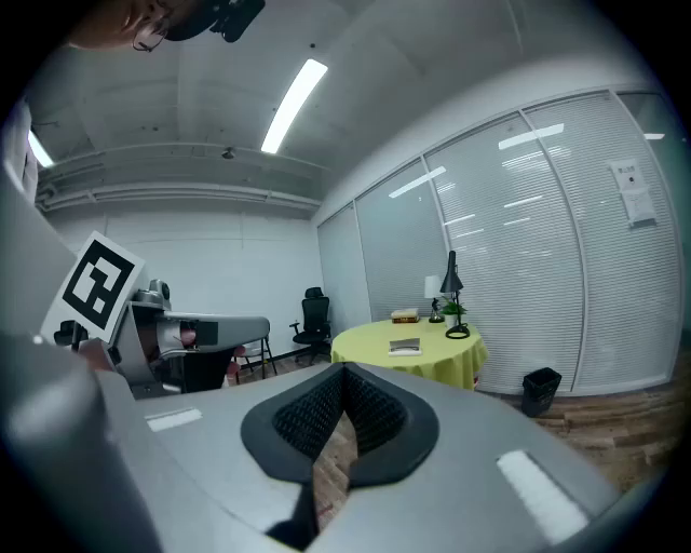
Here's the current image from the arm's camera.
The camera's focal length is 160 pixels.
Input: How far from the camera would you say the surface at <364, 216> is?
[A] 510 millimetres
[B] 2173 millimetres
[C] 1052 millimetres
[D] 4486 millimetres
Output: B
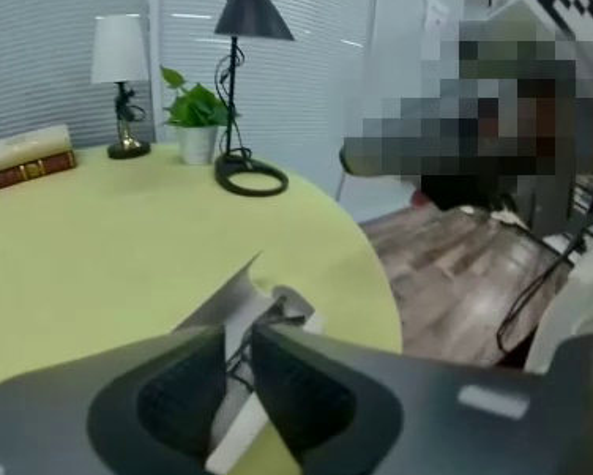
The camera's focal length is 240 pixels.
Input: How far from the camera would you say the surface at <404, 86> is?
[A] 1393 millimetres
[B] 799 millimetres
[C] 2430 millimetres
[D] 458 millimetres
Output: A
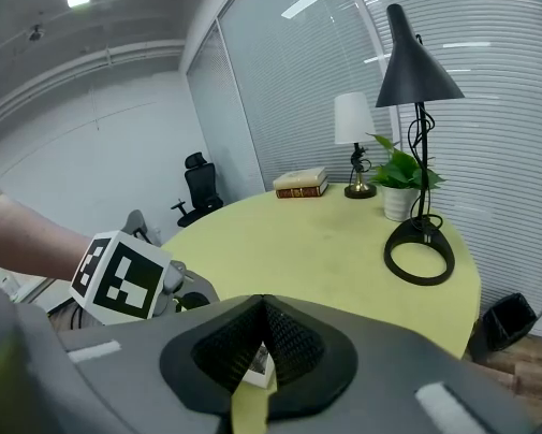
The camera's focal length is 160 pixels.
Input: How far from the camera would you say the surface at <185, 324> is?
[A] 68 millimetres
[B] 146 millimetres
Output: A
